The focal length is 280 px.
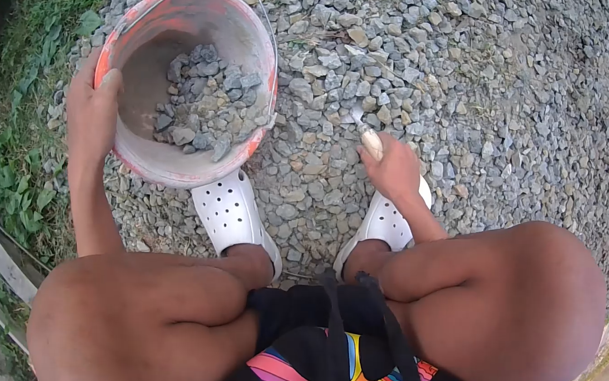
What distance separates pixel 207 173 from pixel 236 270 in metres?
0.134

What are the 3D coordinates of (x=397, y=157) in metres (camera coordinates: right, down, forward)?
(0.144, -0.052, 0.415)

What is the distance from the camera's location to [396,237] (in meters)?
0.467

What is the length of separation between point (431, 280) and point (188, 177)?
0.280 m

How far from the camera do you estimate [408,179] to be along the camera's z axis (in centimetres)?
40.8

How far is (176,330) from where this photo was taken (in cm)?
15.1

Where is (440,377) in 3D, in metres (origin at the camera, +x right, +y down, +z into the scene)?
(0.082, 0.119, 0.131)

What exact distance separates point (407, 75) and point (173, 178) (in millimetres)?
407

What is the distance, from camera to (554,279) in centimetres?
10.1

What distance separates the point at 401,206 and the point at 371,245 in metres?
0.101

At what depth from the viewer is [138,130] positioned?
1.263 feet

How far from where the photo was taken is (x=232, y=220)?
1.500 feet

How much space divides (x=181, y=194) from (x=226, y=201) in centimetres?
12.4

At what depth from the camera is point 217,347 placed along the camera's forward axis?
165 millimetres

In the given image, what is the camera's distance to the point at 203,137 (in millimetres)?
371

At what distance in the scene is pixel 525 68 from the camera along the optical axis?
1.428 feet

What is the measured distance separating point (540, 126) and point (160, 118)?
0.767 metres

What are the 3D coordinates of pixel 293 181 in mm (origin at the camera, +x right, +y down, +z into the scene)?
(-20, -16, 518)
